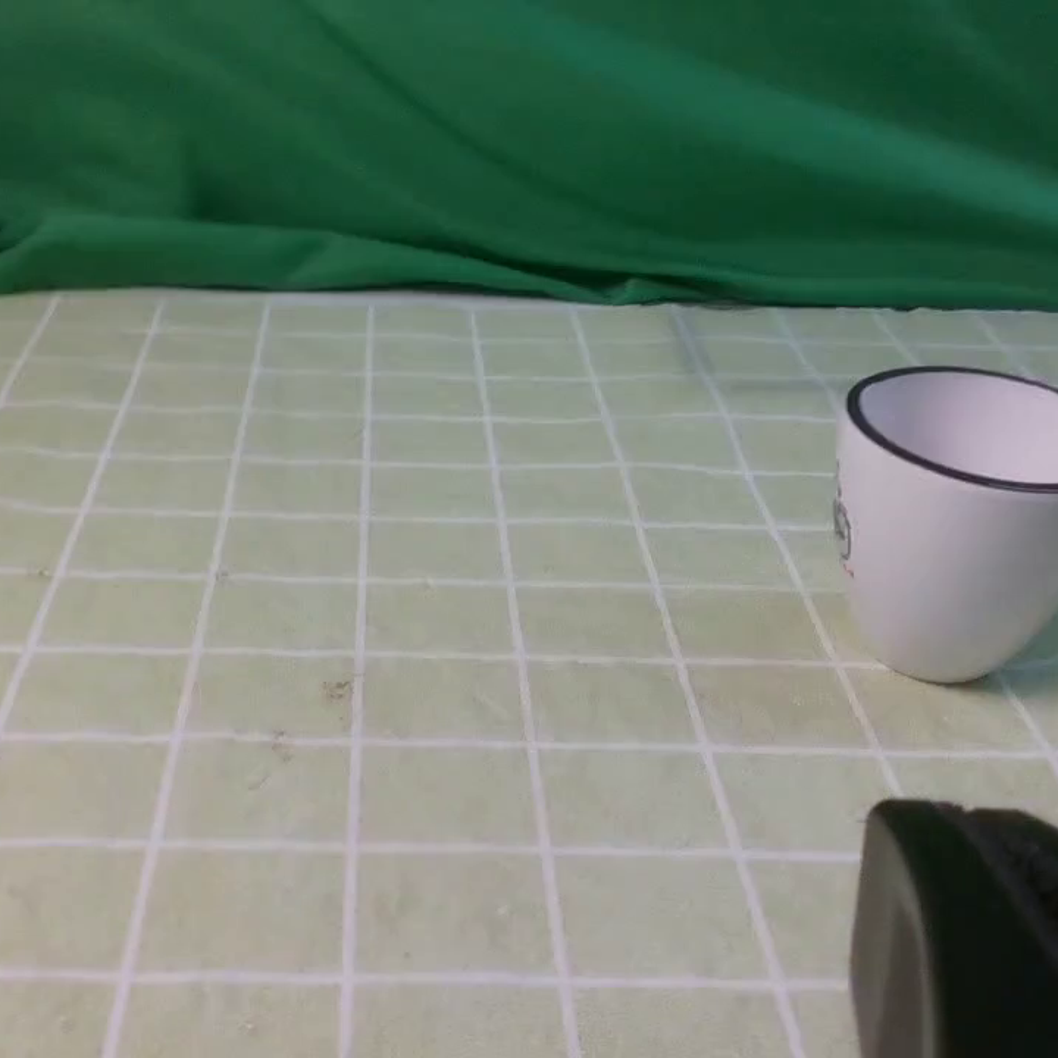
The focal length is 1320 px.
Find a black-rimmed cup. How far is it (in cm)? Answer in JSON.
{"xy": [967, 542], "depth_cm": 34.9}
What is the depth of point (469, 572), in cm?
42.9
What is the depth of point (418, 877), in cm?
31.5
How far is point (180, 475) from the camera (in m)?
0.472
